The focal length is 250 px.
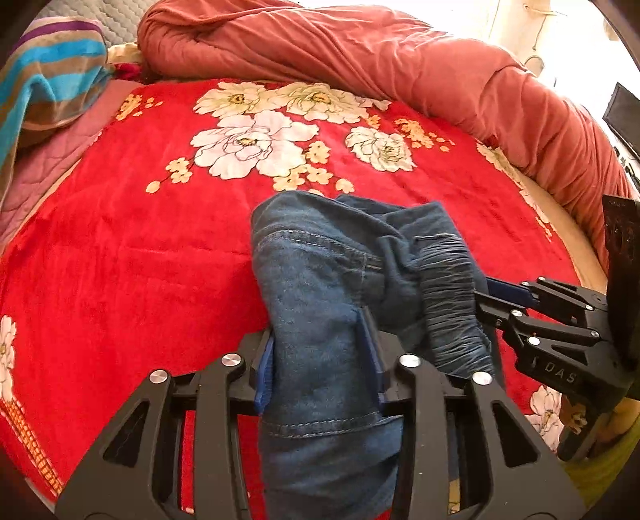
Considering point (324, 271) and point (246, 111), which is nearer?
point (324, 271)

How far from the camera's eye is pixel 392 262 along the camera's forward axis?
5.26 inches

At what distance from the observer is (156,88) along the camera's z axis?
1.136 ft

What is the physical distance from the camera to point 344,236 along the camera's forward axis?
13.8 cm

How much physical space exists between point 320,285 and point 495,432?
94mm

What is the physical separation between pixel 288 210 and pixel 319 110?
0.31m

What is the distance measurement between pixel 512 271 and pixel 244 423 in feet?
1.06

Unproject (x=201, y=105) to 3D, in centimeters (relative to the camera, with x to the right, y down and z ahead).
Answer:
(-20.1, -25.4, 32.6)

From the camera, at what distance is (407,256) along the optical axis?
0.450 feet

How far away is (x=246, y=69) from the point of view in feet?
1.35

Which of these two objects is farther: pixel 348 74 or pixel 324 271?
pixel 348 74

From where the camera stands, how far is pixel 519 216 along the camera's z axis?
310mm

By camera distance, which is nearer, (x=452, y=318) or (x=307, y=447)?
(x=307, y=447)

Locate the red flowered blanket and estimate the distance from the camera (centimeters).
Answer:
(120,260), 16.2 centimeters

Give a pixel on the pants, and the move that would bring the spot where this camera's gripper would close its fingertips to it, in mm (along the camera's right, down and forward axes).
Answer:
(320, 288), offset (1, -19, -17)

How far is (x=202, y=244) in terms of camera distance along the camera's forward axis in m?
0.19

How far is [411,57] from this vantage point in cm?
37.0

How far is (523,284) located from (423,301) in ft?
0.32

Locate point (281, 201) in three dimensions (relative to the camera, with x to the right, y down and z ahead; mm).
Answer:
(-23, -31, 140)
